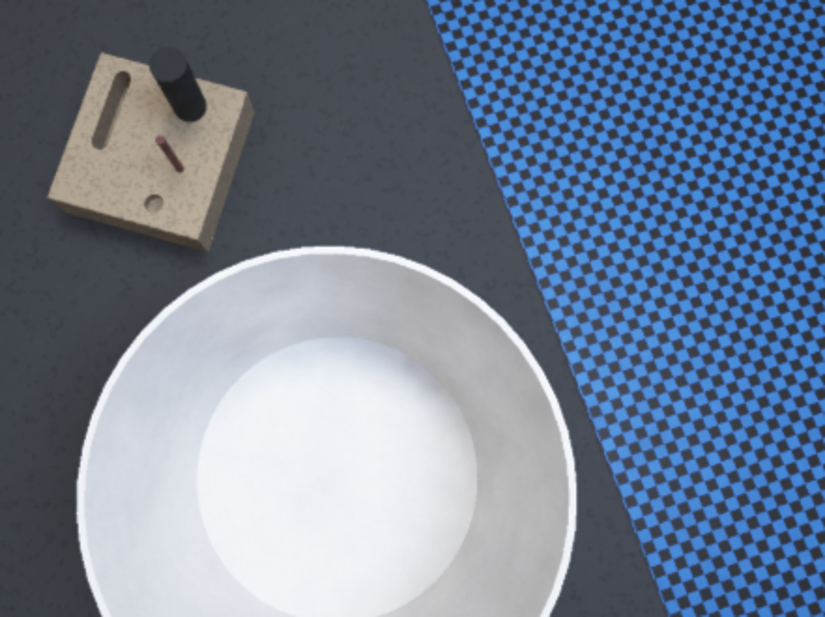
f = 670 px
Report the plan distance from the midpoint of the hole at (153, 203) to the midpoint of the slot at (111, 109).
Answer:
5.8 centimetres.
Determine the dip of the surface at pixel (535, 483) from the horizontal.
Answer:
78 degrees.
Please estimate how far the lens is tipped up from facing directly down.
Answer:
12 degrees.
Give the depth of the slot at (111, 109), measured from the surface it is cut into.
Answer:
1.5 centimetres.
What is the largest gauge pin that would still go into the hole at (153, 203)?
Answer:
1.0 centimetres.
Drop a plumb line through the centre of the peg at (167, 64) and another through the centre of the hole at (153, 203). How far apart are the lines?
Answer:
5.7 centimetres.
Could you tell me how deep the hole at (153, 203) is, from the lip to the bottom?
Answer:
0.6 centimetres.
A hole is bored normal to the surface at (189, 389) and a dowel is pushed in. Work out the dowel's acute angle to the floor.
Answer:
13 degrees.
